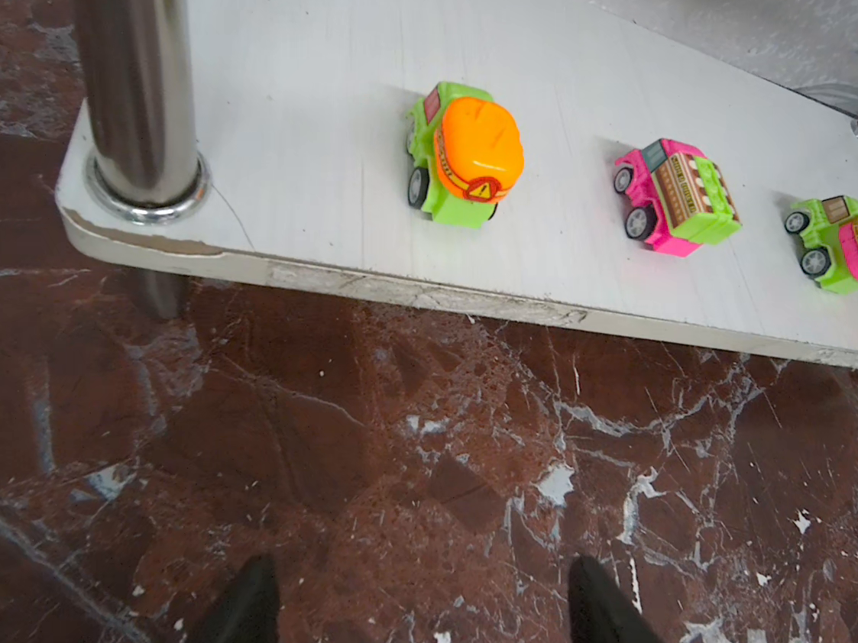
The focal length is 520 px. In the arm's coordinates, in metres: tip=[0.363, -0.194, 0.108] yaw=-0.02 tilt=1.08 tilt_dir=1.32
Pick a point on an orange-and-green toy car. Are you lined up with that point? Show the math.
Orange-and-green toy car: pixel (465, 149)
Where the gripper would land, going straight down: (307, 616)
Error right in the picture ≈ 0.011 m
Error up in the picture ≈ 0.108 m
Picture right, in the arm's axes = (cos(yaw), sin(yaw)) = (cos(-0.02), sin(-0.02)) = (1.000, -0.020)
Picture up, in the arm's axes = (-sin(yaw), cos(yaw)) = (0.020, 1.000)
Move = error right × picture right + error up × picture up = 0.011 × (1.000, -0.020) + 0.108 × (0.020, 1.000) = (0.013, 0.108) m
Target = tip + move = (0.363, -0.194) + (0.013, 0.108) = (0.376, -0.086) m
Length of the move = √(0.013² + 0.108²) = 0.109 m
Lined up (within 0.02 m)? 0.109 ≥ 0.02, so no
